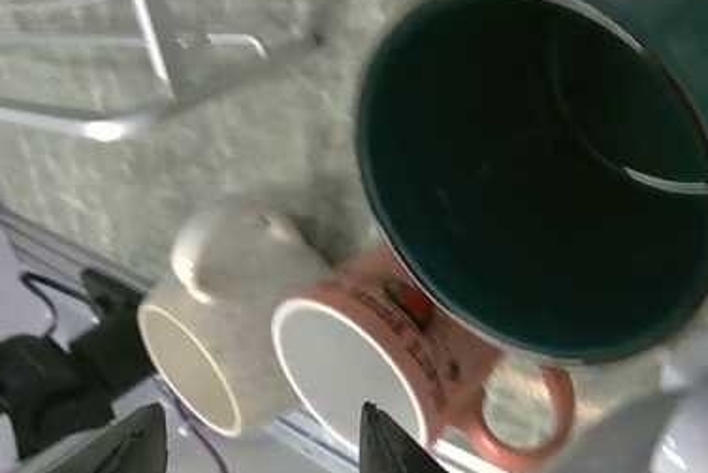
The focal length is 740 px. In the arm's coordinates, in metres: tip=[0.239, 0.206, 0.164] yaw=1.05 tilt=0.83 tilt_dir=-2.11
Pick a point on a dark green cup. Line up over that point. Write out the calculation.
Dark green cup: pixel (579, 110)
Where the gripper would land: (638, 139)
Error right in the image ≈ -0.019 m
Error up in the image ≈ 0.001 m
Image right, in the arm's axes = (cos(yaw), sin(yaw)) = (cos(1.05), sin(1.05)) = (0.498, 0.867)
Image up, in the arm's axes = (-sin(yaw), cos(yaw)) = (-0.867, 0.498)
Move = error right · image right + error up · image up = -0.019 · (0.498, 0.867) + 0.001 · (-0.867, 0.498) = (-0.010, -0.016) m
Target = tip + move = (0.239, 0.206) + (-0.010, -0.016) = (0.229, 0.190) m
Distance to move = √((-0.010)² + (-0.016)²) = 0.019 m
Already lined up (within 0.02 m)? 0.019 < 0.02, so yes
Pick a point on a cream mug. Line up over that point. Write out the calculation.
Cream mug: pixel (240, 255)
Where the gripper would land: (638, 139)
Error right in the image ≈ -0.131 m
Error up in the image ≈ -0.107 m
Image right, in the arm's axes = (cos(yaw), sin(yaw)) = (cos(1.05), sin(1.05)) = (0.498, 0.867)
Image up, in the arm's axes = (-sin(yaw), cos(yaw)) = (-0.867, 0.498)
Move = error right · image right + error up · image up = -0.131 · (0.498, 0.867) + (-0.107) · (-0.867, 0.498) = (0.028, -0.167) m
Target = tip + move = (0.239, 0.206) + (0.028, -0.167) = (0.267, 0.039) m
Distance to move = √(0.028² + (-0.167)²) = 0.169 m
Already lined up (within 0.02 m)? 0.169 ≥ 0.02, so no
